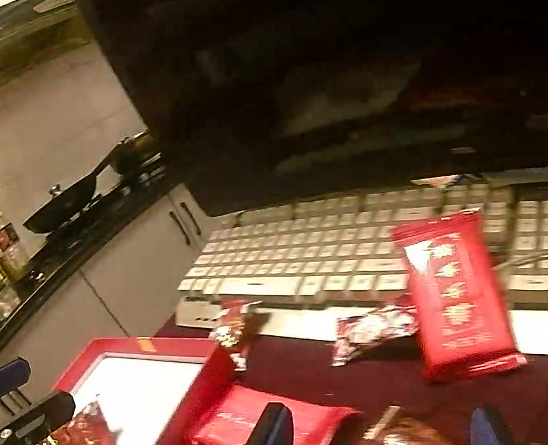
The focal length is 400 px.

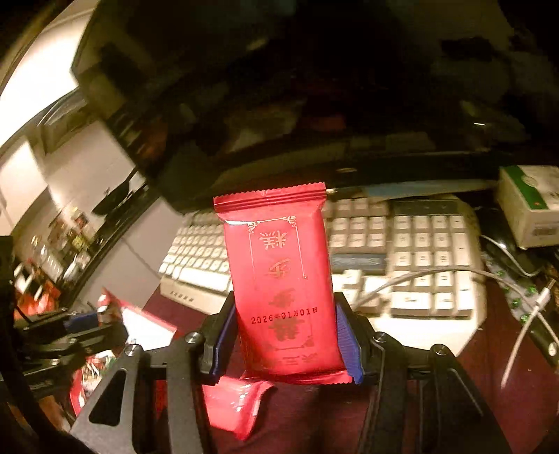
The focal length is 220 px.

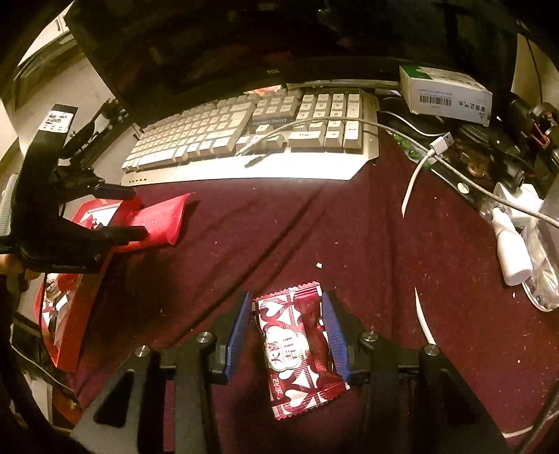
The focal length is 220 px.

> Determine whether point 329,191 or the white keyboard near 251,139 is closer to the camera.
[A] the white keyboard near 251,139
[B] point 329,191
[B]
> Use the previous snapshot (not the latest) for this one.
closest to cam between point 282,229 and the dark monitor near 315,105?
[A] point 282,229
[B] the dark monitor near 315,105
[A]
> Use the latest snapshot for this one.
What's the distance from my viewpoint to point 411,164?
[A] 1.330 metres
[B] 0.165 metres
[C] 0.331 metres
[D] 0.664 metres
[B]
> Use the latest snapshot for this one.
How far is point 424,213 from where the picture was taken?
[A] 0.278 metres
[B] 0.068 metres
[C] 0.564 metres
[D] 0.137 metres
[D]
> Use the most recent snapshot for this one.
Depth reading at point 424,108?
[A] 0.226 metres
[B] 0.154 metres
[B]
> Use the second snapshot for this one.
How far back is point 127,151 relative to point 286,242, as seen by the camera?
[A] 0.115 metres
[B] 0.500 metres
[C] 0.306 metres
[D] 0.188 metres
[D]
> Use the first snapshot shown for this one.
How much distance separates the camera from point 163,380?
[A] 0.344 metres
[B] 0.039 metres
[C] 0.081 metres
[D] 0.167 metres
[A]
